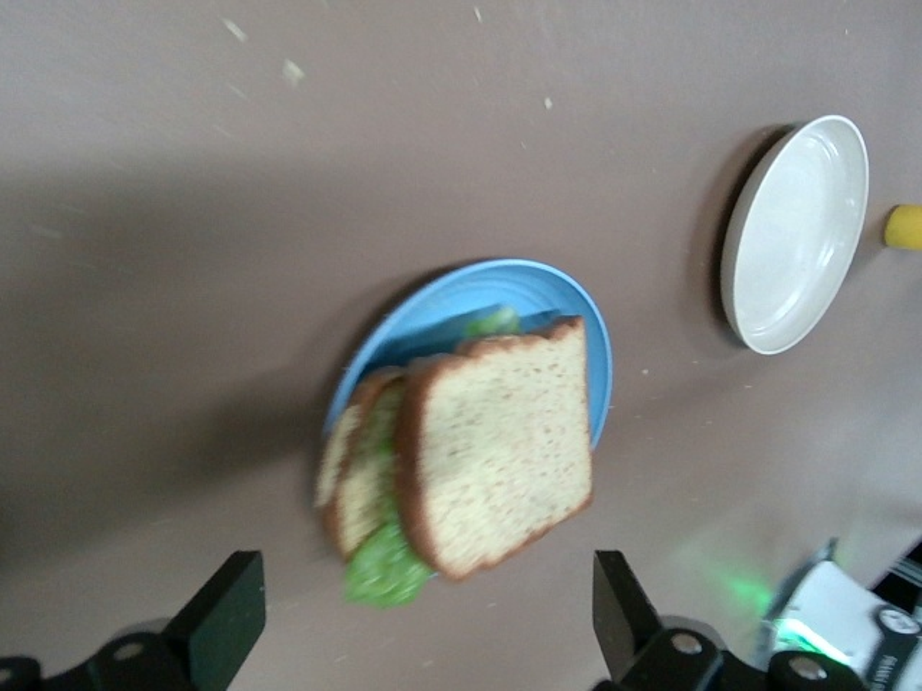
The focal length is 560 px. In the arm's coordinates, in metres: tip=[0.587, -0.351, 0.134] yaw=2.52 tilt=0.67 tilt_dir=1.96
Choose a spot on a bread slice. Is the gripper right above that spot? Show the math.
Bread slice: at (491, 439)
Spot straight below the gripper: (279, 381)
Offset right in the image ≈ 0.081 m
Offset up in the image ≈ -0.029 m
Image right, in the arm's axes = (cos(yaw), sin(yaw)) = (cos(2.52), sin(2.52)) = (-0.813, 0.582)
Image up, in the arm's axes = (-sin(yaw), cos(yaw)) = (-0.582, -0.813)
Move = offset right × image right + offset up × image up = 0.081 × (-0.813, 0.582) + (-0.029) × (-0.582, -0.813) = (-0.049, 0.071) m
Goal = tip + move = (0.587, -0.351) + (-0.049, 0.071) = (0.538, -0.280) m
Distance to move = √((-0.049)² + 0.071²) = 0.086 m
Lined up (within 0.02 m)? 0.086 ≥ 0.02, so no
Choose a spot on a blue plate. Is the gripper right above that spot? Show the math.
Blue plate: at (427, 324)
Spot straight below the gripper: (279, 381)
Offset right in the image ≈ 0.080 m
Offset up in the image ≈ 0.013 m
Image right, in the arm's axes = (cos(yaw), sin(yaw)) = (cos(2.52), sin(2.52)) = (-0.813, 0.582)
Image up, in the arm's axes = (-sin(yaw), cos(yaw)) = (-0.582, -0.813)
Move = offset right × image right + offset up × image up = 0.080 × (-0.813, 0.582) + 0.013 × (-0.582, -0.813) = (-0.073, 0.036) m
Goal = tip + move = (0.587, -0.351) + (-0.073, 0.036) = (0.514, -0.315) m
Distance to move = √((-0.073)² + 0.036²) = 0.081 m
Lined up (within 0.02 m)? 0.081 ≥ 0.02, so no
